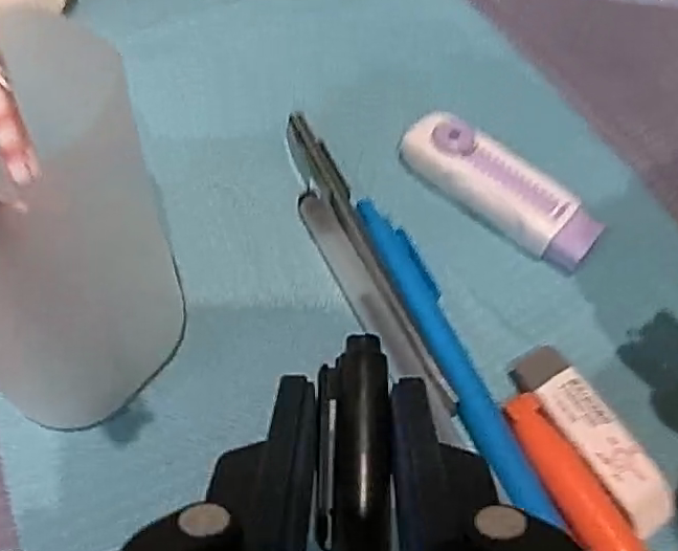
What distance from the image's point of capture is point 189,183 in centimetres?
23.0

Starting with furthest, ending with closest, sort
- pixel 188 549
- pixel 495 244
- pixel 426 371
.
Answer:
1. pixel 495 244
2. pixel 426 371
3. pixel 188 549

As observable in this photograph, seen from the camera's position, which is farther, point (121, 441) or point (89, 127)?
point (121, 441)

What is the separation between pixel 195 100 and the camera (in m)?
0.254

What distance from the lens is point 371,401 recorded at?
0.118 m

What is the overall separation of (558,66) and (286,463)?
0.812 feet

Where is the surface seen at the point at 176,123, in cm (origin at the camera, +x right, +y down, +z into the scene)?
(-6.5, -6.0, 24.6)

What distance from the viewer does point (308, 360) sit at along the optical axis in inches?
7.59

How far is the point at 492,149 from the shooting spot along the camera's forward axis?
0.225 m

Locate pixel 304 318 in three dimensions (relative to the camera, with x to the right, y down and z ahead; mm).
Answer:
(-11, 14, 201)

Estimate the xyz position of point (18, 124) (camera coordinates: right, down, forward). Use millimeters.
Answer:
(-80, -36, 142)

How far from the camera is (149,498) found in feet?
0.549

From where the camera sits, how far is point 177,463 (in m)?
0.173

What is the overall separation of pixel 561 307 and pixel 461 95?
0.106 metres

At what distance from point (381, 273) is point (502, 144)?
0.085 m

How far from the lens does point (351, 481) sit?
0.110m

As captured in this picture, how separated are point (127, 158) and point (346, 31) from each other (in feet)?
0.587

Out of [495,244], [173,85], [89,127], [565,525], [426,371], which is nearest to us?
[89,127]

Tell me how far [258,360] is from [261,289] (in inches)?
1.00

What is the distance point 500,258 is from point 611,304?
0.138 ft

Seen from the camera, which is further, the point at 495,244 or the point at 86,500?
the point at 495,244

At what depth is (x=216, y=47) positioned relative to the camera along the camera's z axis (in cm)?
27.4

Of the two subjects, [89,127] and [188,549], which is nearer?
[188,549]
